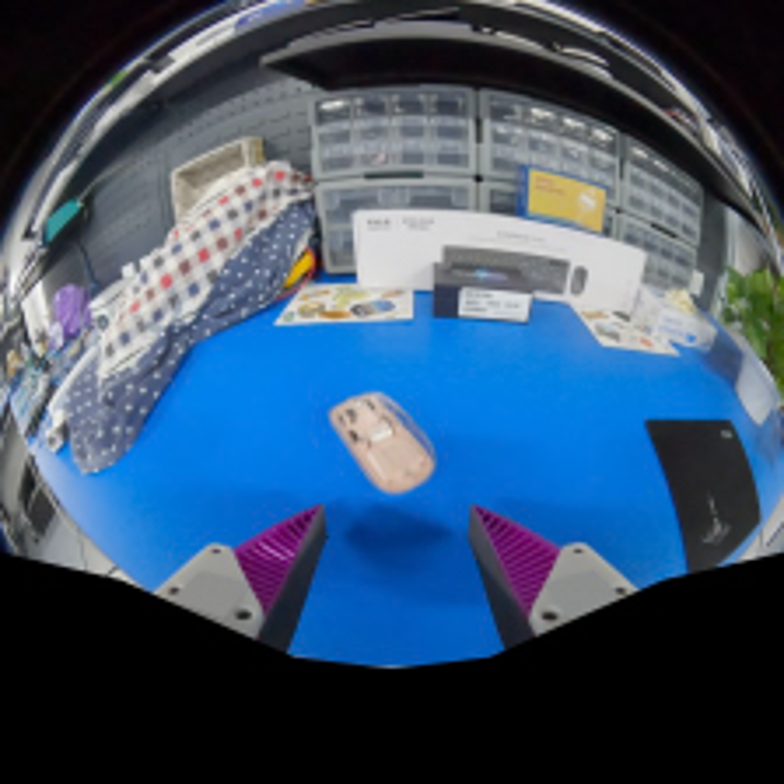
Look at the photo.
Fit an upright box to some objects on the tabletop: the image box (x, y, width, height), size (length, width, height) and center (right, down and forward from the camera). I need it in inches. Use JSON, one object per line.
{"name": "pink computer mouse", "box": [329, 392, 105, 102], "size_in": [4.0, 2.2, 0.8], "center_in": [-0.3, 1.6, 10.2]}

